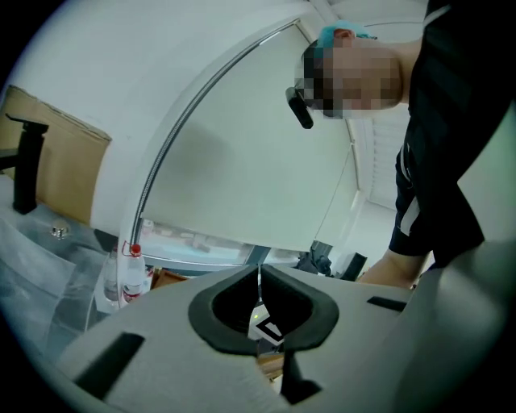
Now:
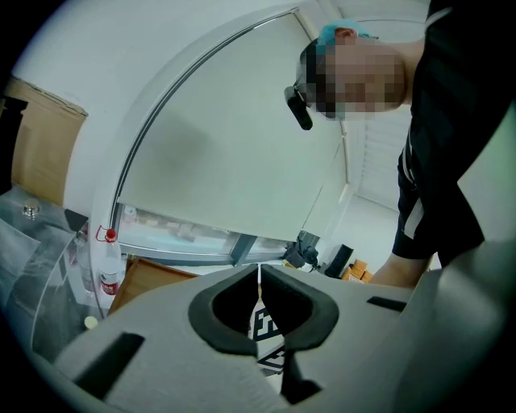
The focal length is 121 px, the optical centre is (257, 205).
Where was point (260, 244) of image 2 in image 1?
[273, 254]
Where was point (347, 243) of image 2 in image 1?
[360, 251]
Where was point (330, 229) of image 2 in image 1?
[343, 237]
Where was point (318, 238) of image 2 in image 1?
[330, 247]
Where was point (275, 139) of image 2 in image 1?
[287, 152]
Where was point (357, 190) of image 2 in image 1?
[369, 197]
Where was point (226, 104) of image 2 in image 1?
[240, 122]
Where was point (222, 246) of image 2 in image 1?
[237, 256]
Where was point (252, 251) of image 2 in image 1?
[266, 261]
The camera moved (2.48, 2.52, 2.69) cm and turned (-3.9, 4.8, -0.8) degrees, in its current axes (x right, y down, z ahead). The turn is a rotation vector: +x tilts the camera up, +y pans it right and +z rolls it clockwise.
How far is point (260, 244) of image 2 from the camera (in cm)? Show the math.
In image 1: (273, 254)
Lens distortion: small
With the camera's turn undone = (273, 254) rotated by (3.9, -4.8, 0.8) degrees = (262, 244)
Disparity in x = 262 − 260 = 2 px, too small to triangulate
Depth by eye ≈ 156.1 cm
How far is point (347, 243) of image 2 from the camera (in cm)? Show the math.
In image 1: (360, 251)
Lens distortion: too large to triangulate
Depth by eye ≈ 303.2 cm
